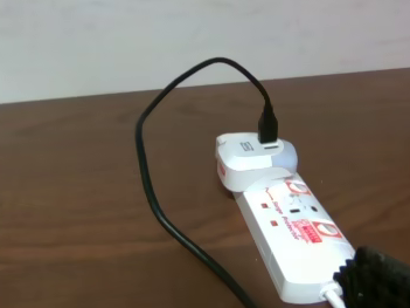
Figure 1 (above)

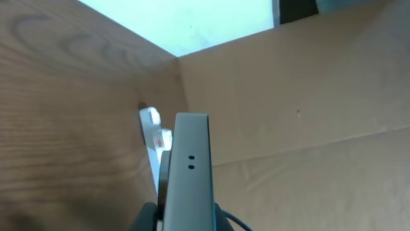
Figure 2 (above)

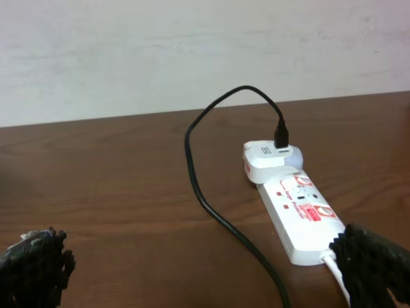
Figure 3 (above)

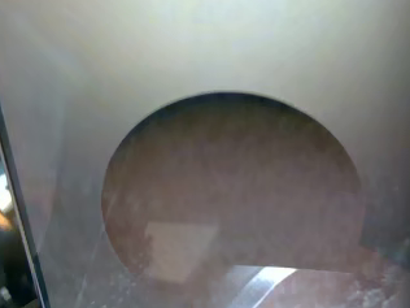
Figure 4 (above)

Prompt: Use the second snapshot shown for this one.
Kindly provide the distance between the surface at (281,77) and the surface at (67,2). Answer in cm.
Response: About 73.3 centimetres

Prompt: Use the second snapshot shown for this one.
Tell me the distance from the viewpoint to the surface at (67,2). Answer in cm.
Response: About 56.2 centimetres

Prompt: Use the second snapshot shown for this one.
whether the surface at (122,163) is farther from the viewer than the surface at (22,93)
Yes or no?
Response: Yes

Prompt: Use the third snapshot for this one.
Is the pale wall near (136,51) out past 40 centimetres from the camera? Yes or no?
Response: Yes

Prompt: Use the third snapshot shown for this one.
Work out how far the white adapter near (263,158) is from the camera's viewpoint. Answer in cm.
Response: About 33.9 centimetres

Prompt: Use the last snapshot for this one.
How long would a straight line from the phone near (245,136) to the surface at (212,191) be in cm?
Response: About 1.2 centimetres

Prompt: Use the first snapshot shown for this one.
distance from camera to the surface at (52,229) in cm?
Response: About 33.6 centimetres

